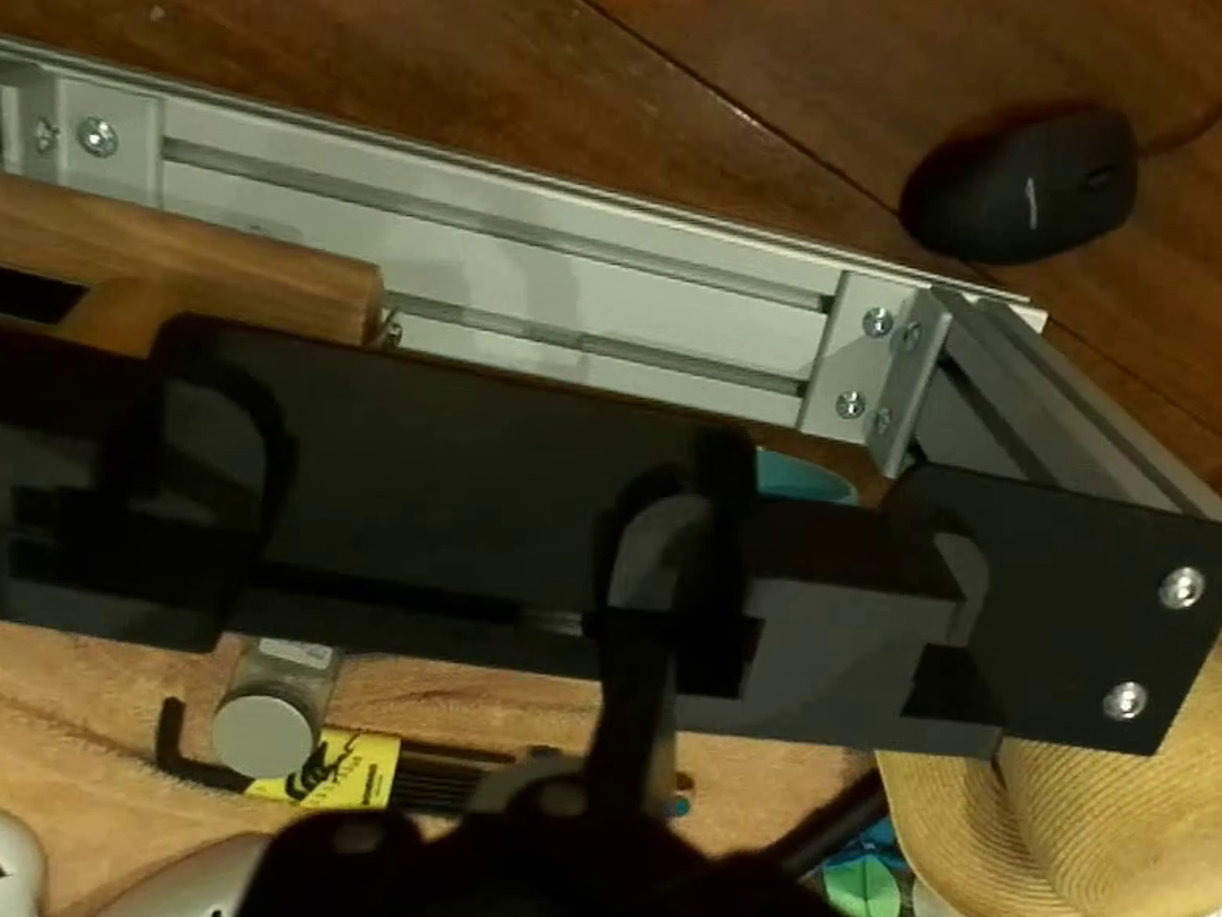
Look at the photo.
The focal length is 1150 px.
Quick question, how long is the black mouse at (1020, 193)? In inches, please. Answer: 4.2
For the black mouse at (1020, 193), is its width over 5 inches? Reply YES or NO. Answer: NO.
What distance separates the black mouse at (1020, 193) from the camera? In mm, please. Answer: 508
